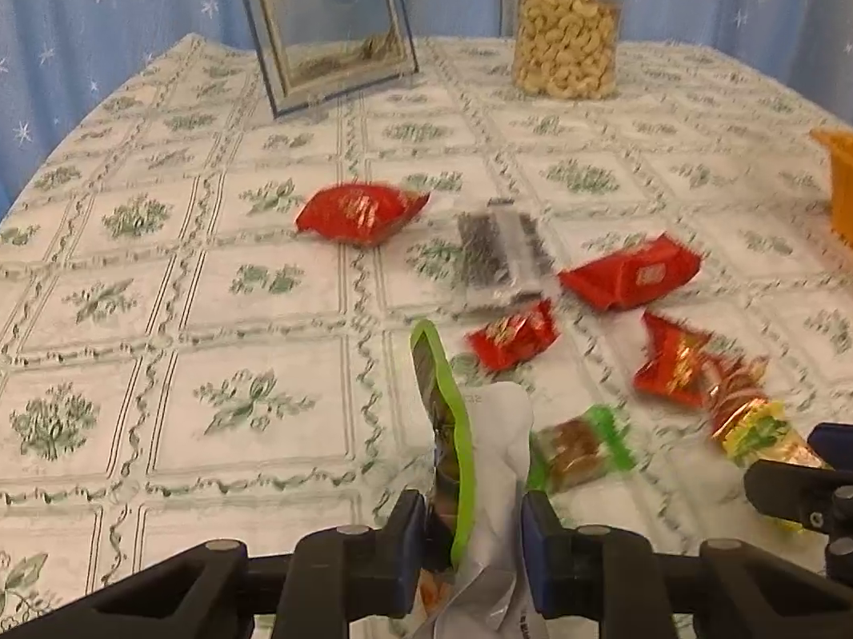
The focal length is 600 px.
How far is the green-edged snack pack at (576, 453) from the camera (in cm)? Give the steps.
Real size ≈ 2.4 cm
Edge pixels: (566, 420), (585, 482)
Apparent size = √((585 - 566)² + (482 - 420)²) = 65 px
Depth = focal length × real size / apparent size = 600 × 2.4 / 65 = 22.2 cm
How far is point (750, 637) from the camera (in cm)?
6.4
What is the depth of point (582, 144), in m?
0.43
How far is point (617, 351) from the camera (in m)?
0.27
